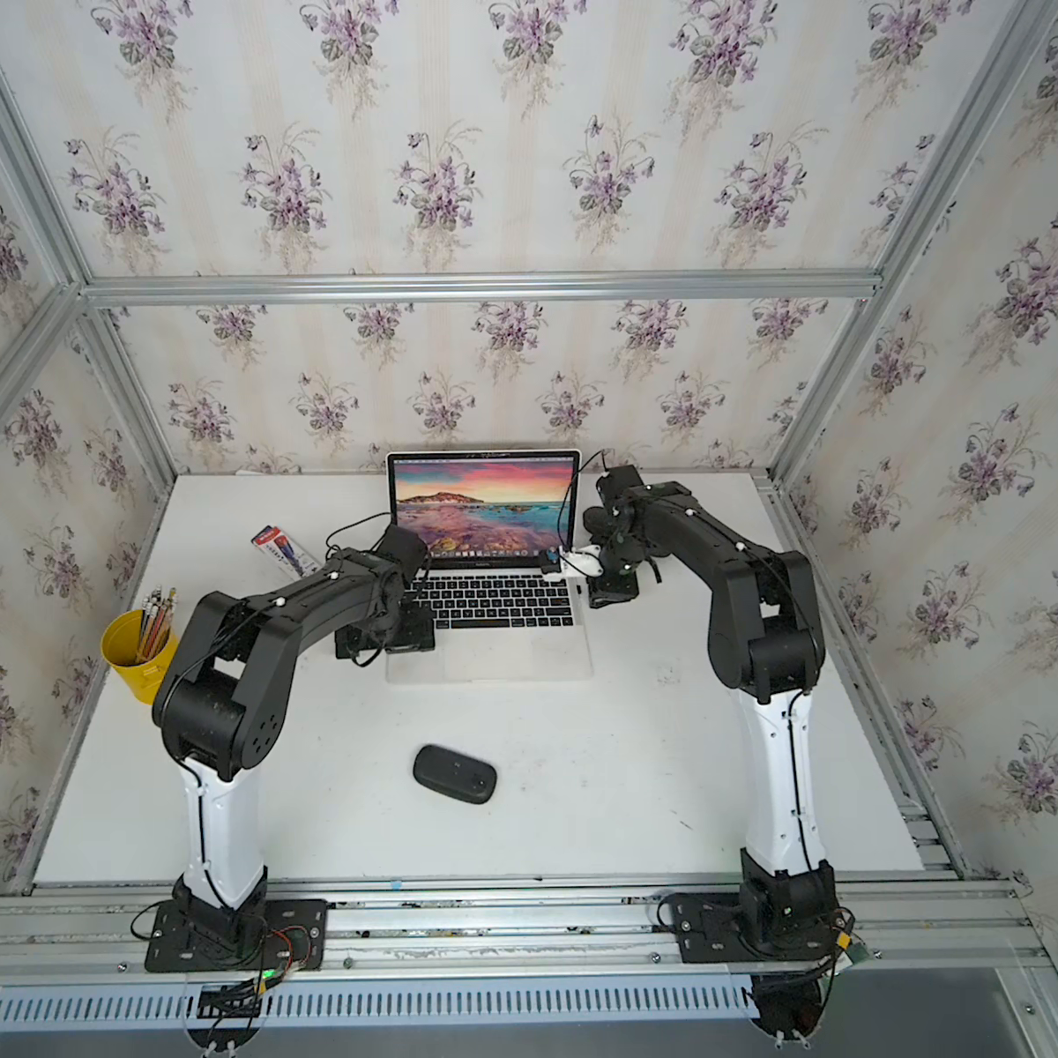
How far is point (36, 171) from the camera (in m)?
0.829
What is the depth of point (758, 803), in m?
0.655
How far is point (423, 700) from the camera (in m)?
0.933
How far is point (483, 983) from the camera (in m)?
0.734
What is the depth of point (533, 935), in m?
0.759
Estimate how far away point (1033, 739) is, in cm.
77.2
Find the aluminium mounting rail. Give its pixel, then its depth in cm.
(5, 940), 75.3 cm
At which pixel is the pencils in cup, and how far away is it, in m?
(157, 617), 0.840 m
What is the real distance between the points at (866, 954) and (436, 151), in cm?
110.2
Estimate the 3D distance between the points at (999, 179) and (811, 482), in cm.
52.2
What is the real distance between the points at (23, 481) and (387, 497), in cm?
50.0
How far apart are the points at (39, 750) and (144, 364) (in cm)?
62.6
